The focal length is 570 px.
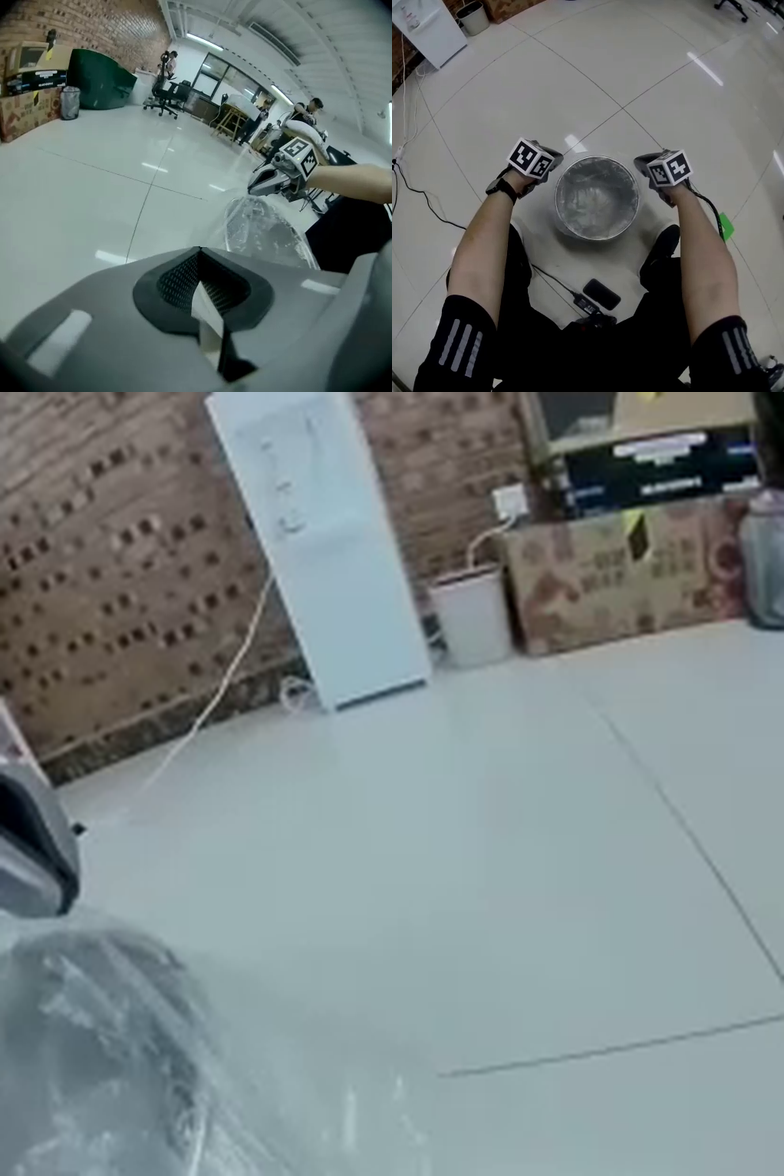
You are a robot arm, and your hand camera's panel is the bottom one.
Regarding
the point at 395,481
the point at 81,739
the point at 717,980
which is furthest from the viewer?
the point at 81,739

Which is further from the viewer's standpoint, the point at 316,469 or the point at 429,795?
the point at 316,469

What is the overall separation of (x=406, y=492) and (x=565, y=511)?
51.9 centimetres

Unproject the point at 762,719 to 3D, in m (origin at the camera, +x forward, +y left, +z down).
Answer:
(0.851, -0.591, -0.126)

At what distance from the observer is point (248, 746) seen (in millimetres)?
1605

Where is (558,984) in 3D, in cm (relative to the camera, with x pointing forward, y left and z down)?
(49.5, -15.7, 18.1)

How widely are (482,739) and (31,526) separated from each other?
174.6cm

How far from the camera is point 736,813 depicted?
64.9 cm

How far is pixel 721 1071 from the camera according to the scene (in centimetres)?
36.1

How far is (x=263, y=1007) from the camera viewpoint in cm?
58.7

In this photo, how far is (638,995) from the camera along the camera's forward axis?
45.3 cm

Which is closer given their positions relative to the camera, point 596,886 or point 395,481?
point 596,886

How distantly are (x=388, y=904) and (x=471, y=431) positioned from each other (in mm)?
1541

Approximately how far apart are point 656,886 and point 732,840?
0.12 meters

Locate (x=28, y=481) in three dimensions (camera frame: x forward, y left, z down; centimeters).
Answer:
(170.3, 118.2, -107.7)

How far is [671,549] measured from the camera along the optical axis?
1.34 meters

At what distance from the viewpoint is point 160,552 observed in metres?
1.81

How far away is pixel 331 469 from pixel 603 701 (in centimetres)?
83.2

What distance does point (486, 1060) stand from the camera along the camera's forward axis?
44.0 centimetres

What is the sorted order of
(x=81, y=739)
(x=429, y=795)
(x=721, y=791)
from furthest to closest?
1. (x=81, y=739)
2. (x=429, y=795)
3. (x=721, y=791)

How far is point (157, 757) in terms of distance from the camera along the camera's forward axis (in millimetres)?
1902

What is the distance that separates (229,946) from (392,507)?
1489 millimetres

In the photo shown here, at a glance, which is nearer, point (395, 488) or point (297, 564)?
point (297, 564)
